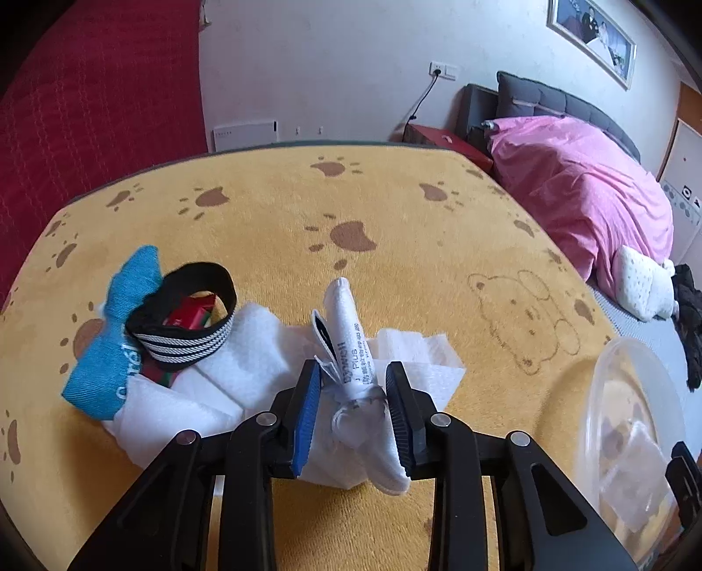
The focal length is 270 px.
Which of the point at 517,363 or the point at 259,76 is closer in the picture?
the point at 517,363

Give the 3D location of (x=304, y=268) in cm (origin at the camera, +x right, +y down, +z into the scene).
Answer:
(-3.5, -2.2, 20.1)

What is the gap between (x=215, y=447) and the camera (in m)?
0.067

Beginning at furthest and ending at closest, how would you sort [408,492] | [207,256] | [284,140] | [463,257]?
[284,140] → [463,257] → [207,256] → [408,492]

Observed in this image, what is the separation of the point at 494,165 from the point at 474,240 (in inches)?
46.06

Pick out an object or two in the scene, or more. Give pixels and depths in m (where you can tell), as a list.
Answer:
- red box [191,314]: 0.133 m
- white printed tube [351,347]: 0.108 m
- blue cloth [110,352]
- yellow paw-print cover [395,198]: 0.279 m

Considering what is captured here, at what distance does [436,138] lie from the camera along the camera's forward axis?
114.6cm

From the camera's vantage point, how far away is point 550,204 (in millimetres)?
751

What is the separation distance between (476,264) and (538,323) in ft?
0.258

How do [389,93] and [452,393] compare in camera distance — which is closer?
[452,393]

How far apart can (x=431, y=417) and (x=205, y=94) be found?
5.903 ft

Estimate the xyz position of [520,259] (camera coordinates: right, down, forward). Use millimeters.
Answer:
(176, -40, 241)

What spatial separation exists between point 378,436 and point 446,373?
0.058 m

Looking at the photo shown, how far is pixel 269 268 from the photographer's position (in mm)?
198

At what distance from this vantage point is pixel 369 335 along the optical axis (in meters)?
0.171

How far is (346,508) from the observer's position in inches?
4.15

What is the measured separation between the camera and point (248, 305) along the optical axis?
15.8 centimetres

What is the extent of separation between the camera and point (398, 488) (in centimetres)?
9.0
